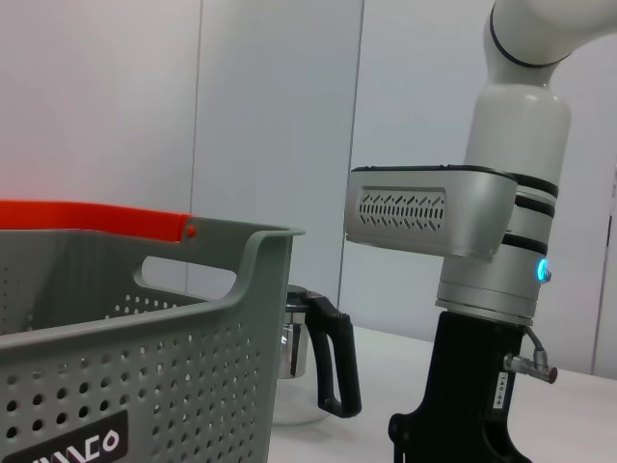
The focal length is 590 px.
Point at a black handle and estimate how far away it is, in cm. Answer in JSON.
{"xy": [326, 322], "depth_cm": 52.9}
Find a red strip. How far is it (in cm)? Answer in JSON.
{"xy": [17, 214], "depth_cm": 47.4}
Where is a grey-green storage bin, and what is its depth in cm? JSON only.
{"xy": [122, 370], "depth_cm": 26.2}
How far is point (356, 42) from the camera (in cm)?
93.8
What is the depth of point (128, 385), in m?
0.266
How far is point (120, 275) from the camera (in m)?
0.495
